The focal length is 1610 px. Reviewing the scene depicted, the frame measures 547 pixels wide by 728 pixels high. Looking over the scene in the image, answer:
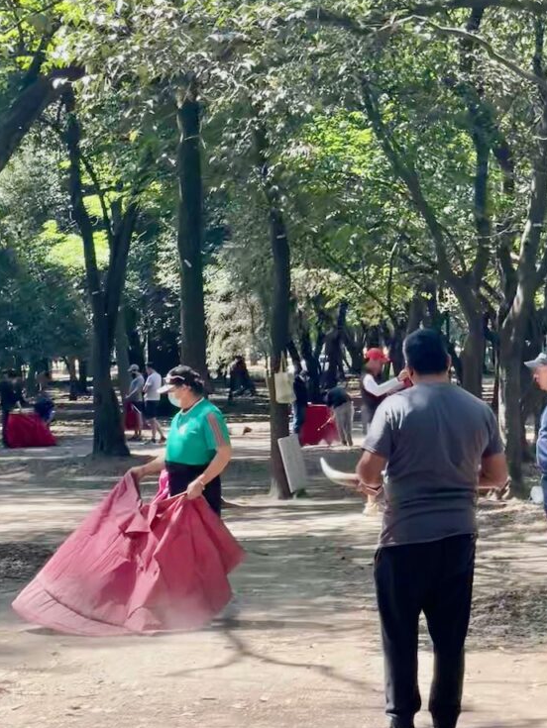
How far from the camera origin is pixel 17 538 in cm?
1651

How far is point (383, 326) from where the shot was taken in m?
53.6

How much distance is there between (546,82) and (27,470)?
16298 mm

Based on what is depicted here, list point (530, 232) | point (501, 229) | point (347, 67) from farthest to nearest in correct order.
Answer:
point (501, 229) > point (530, 232) > point (347, 67)

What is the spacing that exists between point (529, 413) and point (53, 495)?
42.4 feet

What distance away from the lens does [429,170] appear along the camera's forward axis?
825 inches

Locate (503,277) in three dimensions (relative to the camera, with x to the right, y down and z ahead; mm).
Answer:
(3315, -1241, 23035)

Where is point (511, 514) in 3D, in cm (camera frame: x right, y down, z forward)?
(257, 162, 1723)

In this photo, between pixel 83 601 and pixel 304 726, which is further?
pixel 83 601

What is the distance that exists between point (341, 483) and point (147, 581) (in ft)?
11.8

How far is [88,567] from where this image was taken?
35.1ft

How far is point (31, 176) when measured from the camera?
49463 mm

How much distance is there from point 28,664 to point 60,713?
4.77ft

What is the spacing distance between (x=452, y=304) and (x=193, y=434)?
30.9 meters

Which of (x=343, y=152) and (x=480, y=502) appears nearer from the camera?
(x=480, y=502)

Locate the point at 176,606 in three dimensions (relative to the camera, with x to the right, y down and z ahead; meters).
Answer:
(-0.63, 1.59, 10.54)

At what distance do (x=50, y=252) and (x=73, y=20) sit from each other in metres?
33.8

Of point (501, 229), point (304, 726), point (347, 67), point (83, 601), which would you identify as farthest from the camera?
point (501, 229)

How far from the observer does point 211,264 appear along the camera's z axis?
43029mm

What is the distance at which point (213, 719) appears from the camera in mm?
7788

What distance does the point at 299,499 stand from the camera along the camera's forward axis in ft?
68.6

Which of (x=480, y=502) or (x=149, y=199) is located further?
(x=149, y=199)

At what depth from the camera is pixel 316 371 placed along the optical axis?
53949 millimetres
